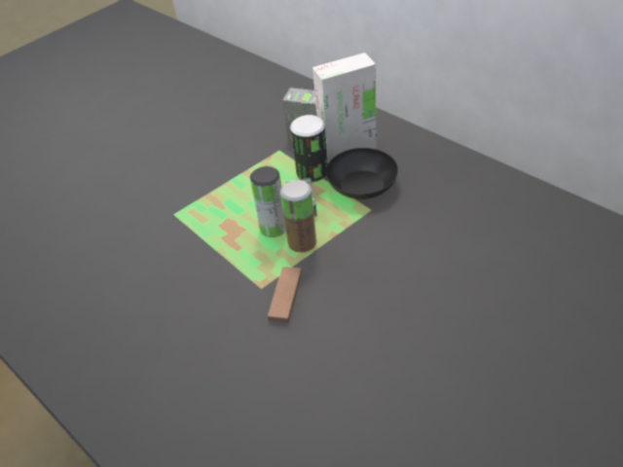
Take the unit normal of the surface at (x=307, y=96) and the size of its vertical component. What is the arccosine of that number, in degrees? 0°.
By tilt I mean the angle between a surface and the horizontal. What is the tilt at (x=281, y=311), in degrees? 1°.
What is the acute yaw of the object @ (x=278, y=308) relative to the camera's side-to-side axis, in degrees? 79°.
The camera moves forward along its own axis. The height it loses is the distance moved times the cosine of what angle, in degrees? 45°.
